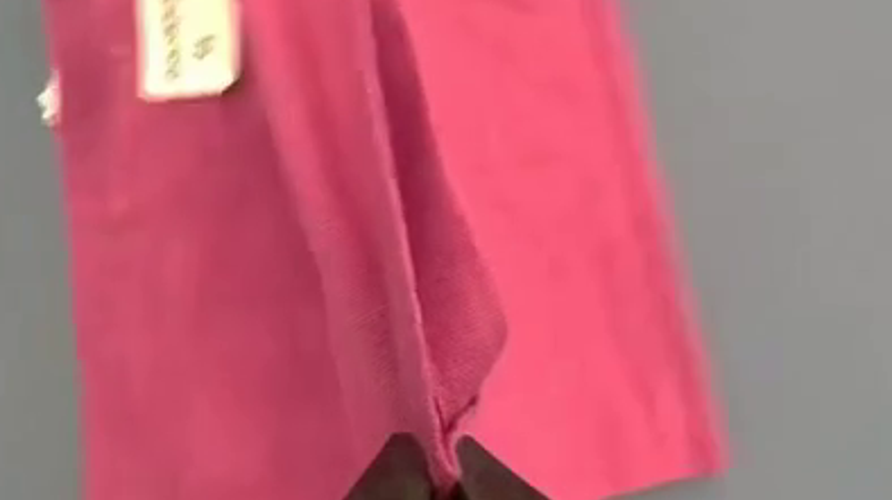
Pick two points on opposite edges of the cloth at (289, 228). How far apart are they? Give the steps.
Actual span ≈ 21.7 cm
Endpoints: (70, 255), (657, 184)
Span in pixels = sqrt((657 - 70)^2 + (255 - 184)^2) = 591 px
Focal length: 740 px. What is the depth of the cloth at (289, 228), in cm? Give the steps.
Depth = focal length * actual span / span in pixels = 740 * 21.7 / 591 = 27.2 cm
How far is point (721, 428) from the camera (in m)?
0.264
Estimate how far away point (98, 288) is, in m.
0.264
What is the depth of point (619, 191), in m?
0.273
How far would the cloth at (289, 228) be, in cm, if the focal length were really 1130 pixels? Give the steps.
Depth = focal length * actual span / span in pixels = 1130 * 21.7 / 591 = 41.5 cm
